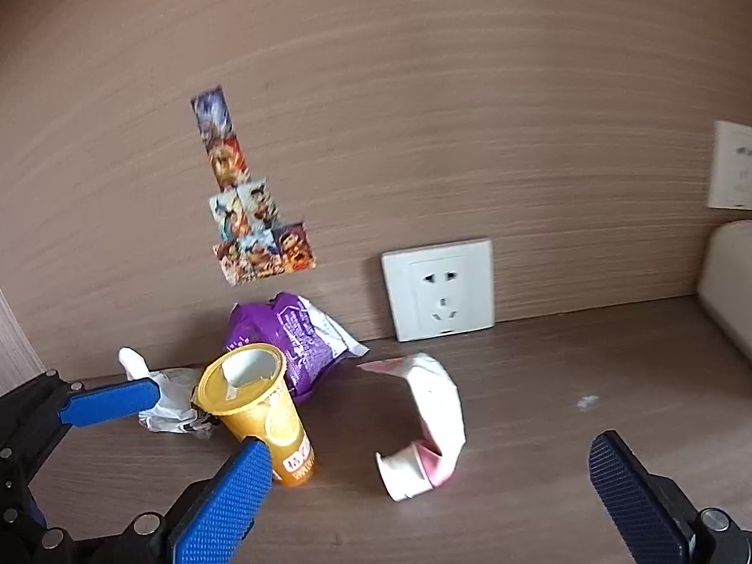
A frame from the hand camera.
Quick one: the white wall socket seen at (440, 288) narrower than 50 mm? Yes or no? no
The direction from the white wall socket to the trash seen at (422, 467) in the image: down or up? down
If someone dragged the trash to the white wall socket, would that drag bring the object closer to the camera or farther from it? farther
